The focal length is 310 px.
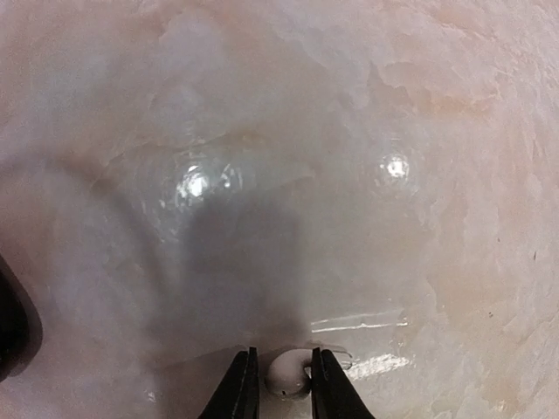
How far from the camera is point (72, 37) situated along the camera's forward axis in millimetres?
87

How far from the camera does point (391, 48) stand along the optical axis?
0.371 ft

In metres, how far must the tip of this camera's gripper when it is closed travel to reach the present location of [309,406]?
0.026

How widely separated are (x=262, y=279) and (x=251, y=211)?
22 mm

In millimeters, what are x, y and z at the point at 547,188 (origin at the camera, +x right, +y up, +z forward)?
(156, 13, 132)

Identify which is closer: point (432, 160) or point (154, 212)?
point (154, 212)

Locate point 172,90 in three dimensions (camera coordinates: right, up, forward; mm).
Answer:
(-37, 41, 95)

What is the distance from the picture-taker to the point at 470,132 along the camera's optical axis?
0.120 metres

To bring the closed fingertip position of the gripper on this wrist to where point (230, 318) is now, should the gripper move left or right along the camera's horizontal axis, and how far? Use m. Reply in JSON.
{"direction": "left", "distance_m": 0.018}

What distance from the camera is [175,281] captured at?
0.093 meters

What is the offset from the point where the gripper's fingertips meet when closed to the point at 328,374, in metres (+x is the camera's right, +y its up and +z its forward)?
(0.012, 0.006, -0.019)

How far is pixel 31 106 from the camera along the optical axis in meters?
0.084

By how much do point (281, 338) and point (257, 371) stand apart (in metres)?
0.014

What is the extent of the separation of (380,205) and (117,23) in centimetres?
12.2

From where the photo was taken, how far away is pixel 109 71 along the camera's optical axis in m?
0.091

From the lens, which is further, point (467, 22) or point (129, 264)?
point (467, 22)

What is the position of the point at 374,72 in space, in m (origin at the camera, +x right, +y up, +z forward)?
(0.037, 0.055, 0.111)

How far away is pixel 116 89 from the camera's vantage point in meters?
0.091

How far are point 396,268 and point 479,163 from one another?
2.57 inches

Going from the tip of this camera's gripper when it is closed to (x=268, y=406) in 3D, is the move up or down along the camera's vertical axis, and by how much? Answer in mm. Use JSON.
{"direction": "down", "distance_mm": 21}

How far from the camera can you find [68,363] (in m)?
0.084

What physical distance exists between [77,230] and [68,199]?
0.011 metres

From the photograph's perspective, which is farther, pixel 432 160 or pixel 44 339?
pixel 432 160

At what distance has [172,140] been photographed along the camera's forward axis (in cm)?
9.5

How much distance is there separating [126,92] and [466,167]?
139mm
